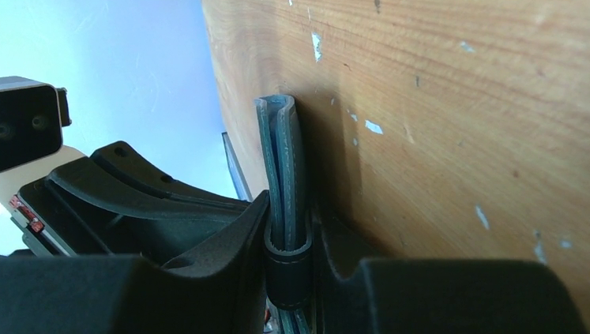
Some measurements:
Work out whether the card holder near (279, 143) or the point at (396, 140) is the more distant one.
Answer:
the card holder near (279, 143)
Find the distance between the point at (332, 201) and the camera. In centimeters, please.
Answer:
approximately 13.3 cm
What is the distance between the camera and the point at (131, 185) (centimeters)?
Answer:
approximately 19.0 cm
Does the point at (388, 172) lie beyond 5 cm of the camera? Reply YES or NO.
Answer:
YES
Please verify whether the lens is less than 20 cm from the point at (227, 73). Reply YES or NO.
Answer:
NO
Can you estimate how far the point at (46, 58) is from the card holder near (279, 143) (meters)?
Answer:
approximately 0.583 m
